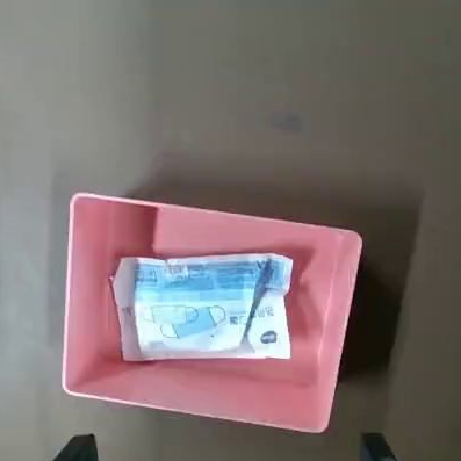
fingertips to the wrapped new mask along approach axis ... 0.427 metres
the pink box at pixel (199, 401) horizontal offset from tool tip ... 0.064 metres left
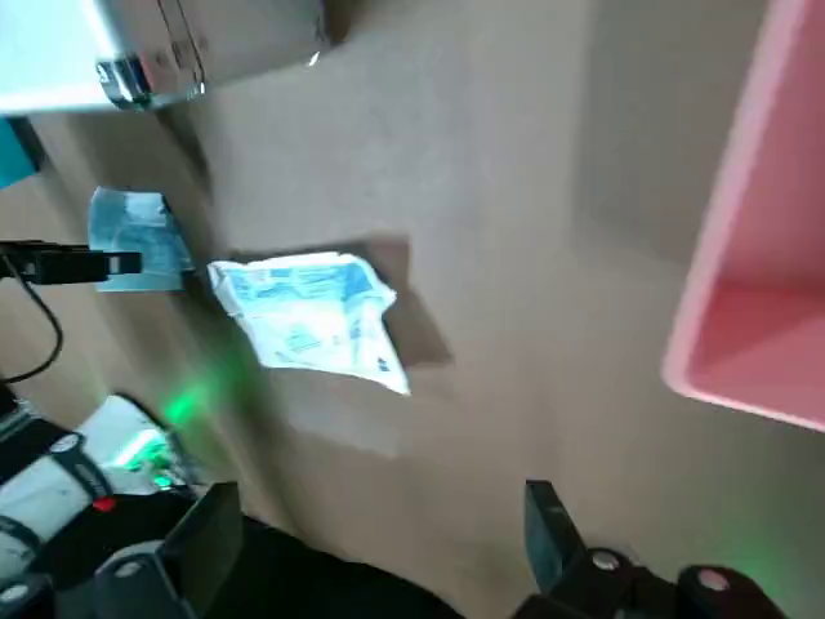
fingertips to the wrapped new mask at pixel (317, 316) along approach axis ... 0.316 metres
the wrapped new mask at pixel (317, 316) horizontal offset from tool tip ... 0.083 metres left
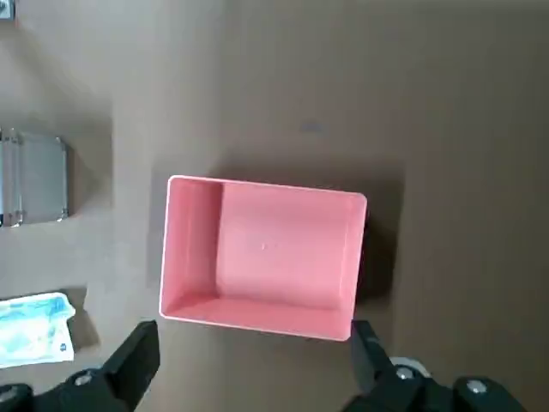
fingertips to the pink box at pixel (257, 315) along approach axis ... 0.406 metres
